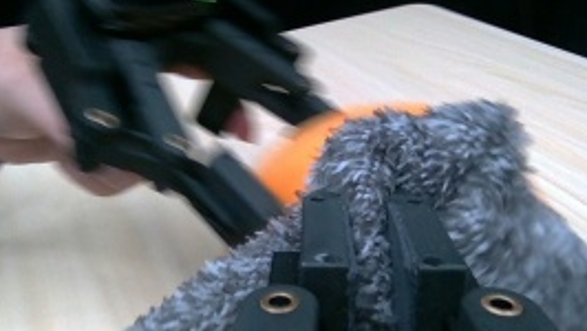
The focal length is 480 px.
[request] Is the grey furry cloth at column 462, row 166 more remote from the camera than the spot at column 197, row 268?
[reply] nope
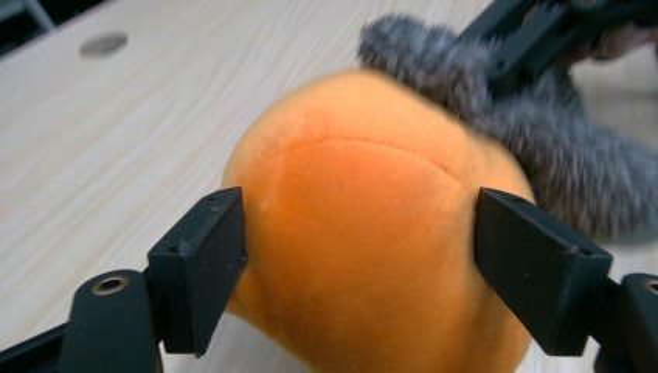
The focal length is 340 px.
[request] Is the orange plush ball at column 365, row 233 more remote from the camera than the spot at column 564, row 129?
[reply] nope
